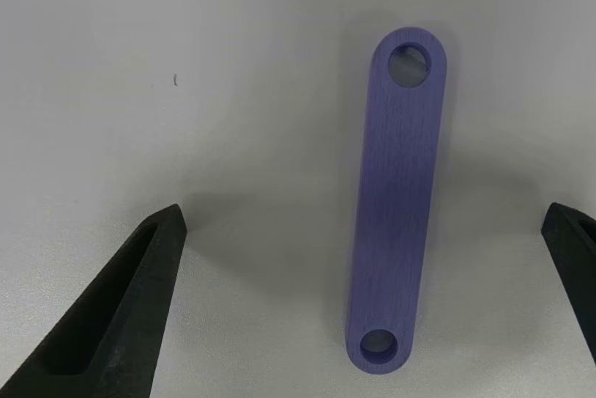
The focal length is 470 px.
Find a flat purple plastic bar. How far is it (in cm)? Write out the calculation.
Position in the image: (397, 201)
Endpoints: (379, 374), (412, 28)
Span in the image = √((412 - 379)² + (374 - 28)²) = 348 px
Physical span ≈ 8.7 cm
Depth = focal length · physical span / span in the image = 470 · 8.7 / 348 = 11.7 cm
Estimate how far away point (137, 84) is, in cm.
11.9
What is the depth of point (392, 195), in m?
0.117
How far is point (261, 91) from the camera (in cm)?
12.0
